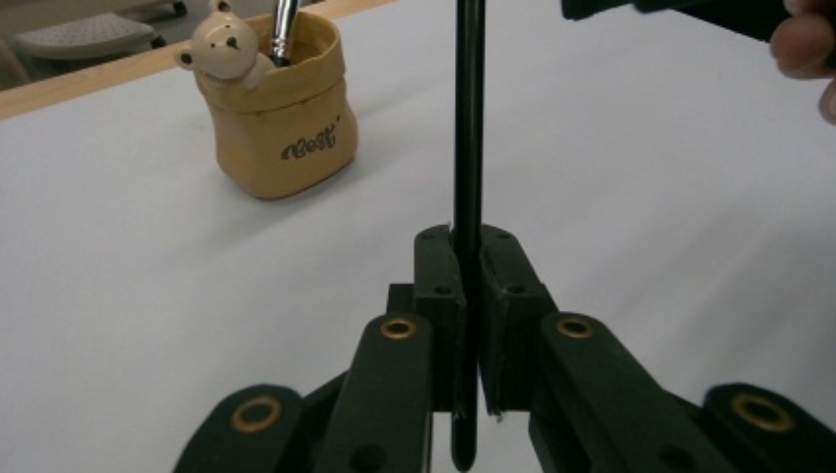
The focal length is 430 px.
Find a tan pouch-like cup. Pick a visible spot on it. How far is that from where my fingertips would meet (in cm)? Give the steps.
Where the fingertips would meet: at (455, 264), depth ~ 11.4 cm
Tan pouch-like cup: at (286, 123), depth ~ 22.1 cm
Ahead = object depth - fingertip depth = 22.1 - 11.4 = 10.7 cm
Right of the fingertips ~ -7.8 cm
Down from the fingertips ~ -6.6 cm
Distance = sqrt(ahead**2 + right**2 + down**2) = sqrt(10.7**2 + (-7.8)**2 + (-6.6)**2) = 14.8 cm
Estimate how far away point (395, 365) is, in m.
0.06
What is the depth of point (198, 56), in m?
0.18
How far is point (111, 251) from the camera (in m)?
0.23
